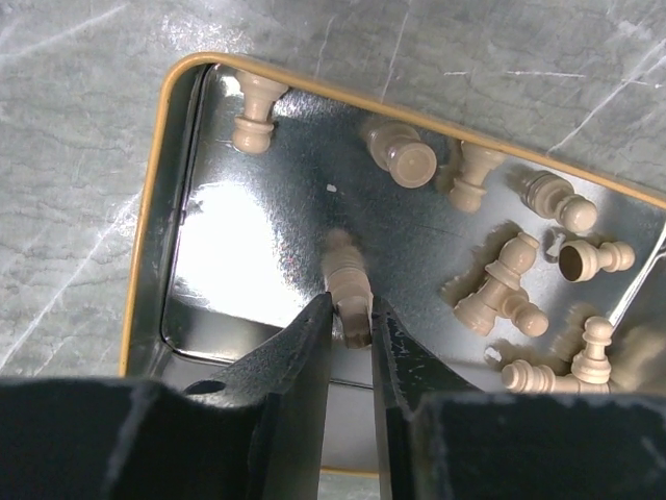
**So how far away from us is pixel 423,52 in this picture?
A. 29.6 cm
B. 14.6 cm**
B

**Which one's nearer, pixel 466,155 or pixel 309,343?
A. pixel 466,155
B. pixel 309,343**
B

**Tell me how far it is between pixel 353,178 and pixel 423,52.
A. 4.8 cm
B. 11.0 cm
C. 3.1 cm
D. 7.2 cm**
A

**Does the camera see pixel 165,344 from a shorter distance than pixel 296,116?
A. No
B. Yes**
A

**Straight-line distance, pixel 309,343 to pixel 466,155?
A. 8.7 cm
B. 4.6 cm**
A

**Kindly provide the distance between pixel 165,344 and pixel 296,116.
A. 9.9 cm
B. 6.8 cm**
A

